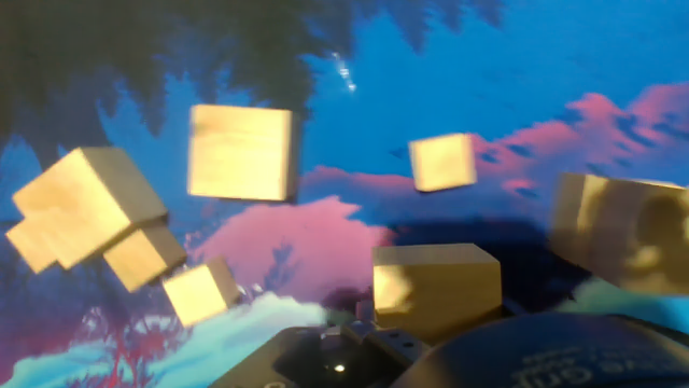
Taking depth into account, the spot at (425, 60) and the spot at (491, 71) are 4 centimeters apart.
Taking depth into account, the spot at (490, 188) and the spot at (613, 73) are 10 centimeters apart.
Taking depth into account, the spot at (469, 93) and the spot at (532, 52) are 4 centimeters apart.
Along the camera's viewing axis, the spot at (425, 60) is 30 centimeters out.
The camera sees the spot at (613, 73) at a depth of 30 centimeters.
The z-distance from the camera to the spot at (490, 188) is 31 centimeters.
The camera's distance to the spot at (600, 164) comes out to 30 centimeters.
